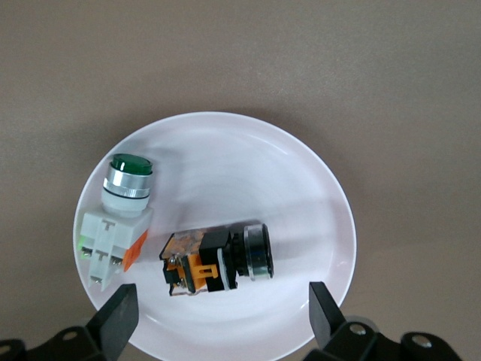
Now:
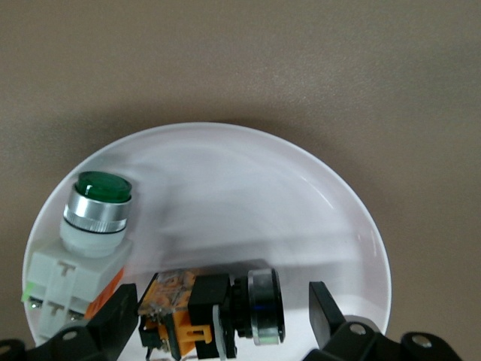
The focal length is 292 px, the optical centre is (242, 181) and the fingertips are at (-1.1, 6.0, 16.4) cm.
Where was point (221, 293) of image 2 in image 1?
[224, 240]
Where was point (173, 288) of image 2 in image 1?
[187, 241]
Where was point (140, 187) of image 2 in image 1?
[159, 165]
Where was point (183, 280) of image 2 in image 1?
[194, 236]
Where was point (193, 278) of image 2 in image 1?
[202, 234]
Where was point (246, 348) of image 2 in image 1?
[244, 284]
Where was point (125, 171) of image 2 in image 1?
[147, 153]
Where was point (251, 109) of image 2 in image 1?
[242, 100]
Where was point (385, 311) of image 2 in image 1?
[352, 260]
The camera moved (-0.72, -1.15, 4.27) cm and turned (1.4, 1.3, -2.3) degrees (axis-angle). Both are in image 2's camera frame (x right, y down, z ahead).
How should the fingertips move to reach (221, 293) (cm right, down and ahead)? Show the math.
Same point in image 1: (224, 240)
Lens distortion: small
With the camera's turn undone = (224, 240) rotated by (-1.4, -1.3, 2.3) degrees = (215, 247)
Disparity in y = 247 - 293 = -46 px
Pixels from centre = 247 - 181 = 66 px
Depth = (focal length × move down - pixels from centre × move ahead) / disparity = (292 × (-1.15) - 66 × 4.27) / (-46) = (-335.8 - 281.82) / (-46) = -617.62 / (-46) = 13.4 cm
Right of the camera = (x - centre x) × depth / focal length = (221 - 242) × 13.4 / 292 = -1.0 cm
Down from the camera = (y - centre y) × depth / focal length = (293 - 181) × 13.4 / 292 = 5.1 cm
Offset = (right, down, depth) - fingertips = (-1.0, 5.1, 13.4) - (-1.1, 6.0, 16.4) = (0.1, -0.9, -3.0) cm
Would the fingertips close on that exact spot? maybe
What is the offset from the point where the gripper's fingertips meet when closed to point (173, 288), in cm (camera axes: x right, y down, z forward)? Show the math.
Same point in image 1: (187, 241)
Lens distortion: small
With the camera's turn undone = (187, 241) rotated by (-1.4, -1.3, 2.3) degrees = (177, 246)
Disparity in y = 246 - 288 = -42 px
Pixels from centre = 246 - 181 = 65 px
Depth = (focal length × move down - pixels from centre × move ahead) / disparity = (292 × (-1.15) - 65 × 4.27) / (-42) = (-335.8 - 277.55) / (-42) = -613.35 / (-42) = 14.6 cm
Right of the camera = (x - centre x) × depth / focal length = (173 - 242) × 14.6 / 292 = -3.4 cm
Down from the camera = (y - centre y) × depth / focal length = (288 - 181) × 14.6 / 292 = 5.4 cm
Offset = (right, down, depth) - fingertips = (-3.4, 5.4, 14.6) - (-1.1, 6.0, 16.4) = (-2.3, -0.6, -1.8) cm
Would the fingertips close on that exact spot? maybe
